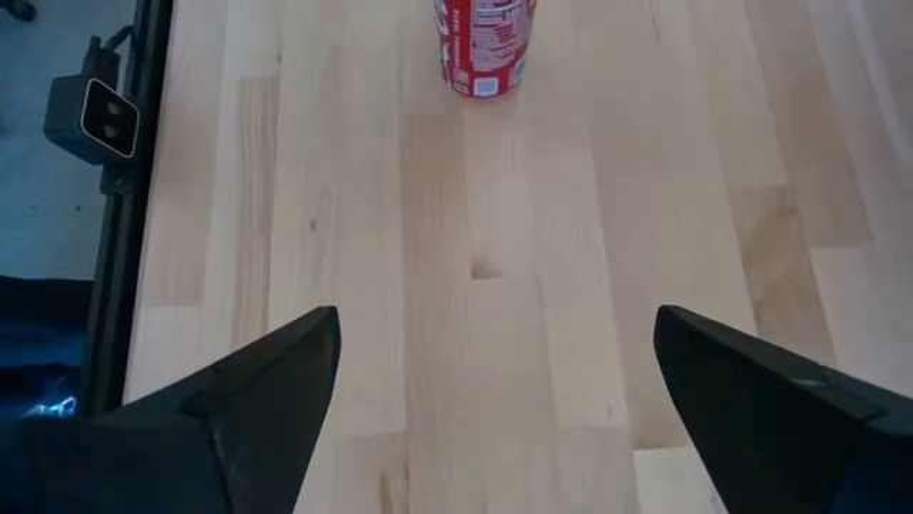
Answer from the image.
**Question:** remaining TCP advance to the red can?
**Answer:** 21.4 centimeters

